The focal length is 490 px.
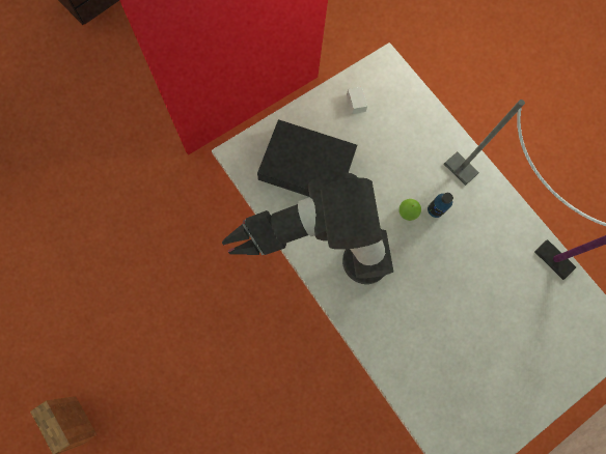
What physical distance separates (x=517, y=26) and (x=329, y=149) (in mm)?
1636

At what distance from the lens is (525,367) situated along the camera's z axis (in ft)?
4.58

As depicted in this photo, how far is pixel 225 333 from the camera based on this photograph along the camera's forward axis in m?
2.03

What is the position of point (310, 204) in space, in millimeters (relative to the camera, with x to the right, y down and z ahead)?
(16, -45, 995)

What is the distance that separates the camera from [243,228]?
104.4cm

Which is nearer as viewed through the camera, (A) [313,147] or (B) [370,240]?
(B) [370,240]

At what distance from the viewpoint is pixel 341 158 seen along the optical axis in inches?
58.39

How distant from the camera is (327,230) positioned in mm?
943

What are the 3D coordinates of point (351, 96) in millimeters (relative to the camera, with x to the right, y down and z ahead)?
(153, -413, 1566)

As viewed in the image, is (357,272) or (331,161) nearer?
(357,272)

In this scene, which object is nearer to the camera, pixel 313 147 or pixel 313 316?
pixel 313 147

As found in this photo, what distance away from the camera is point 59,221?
213.2cm

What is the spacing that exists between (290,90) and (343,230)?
156.5cm

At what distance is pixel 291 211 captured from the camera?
1014 mm

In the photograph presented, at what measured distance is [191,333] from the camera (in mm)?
2028

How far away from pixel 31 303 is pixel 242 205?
96.2 centimetres

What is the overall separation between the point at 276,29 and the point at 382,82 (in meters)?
0.49

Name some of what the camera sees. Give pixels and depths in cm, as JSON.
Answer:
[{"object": "bottle", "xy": [440, 204], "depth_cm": 142.3}, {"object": "box", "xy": [302, 157], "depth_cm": 147.8}]
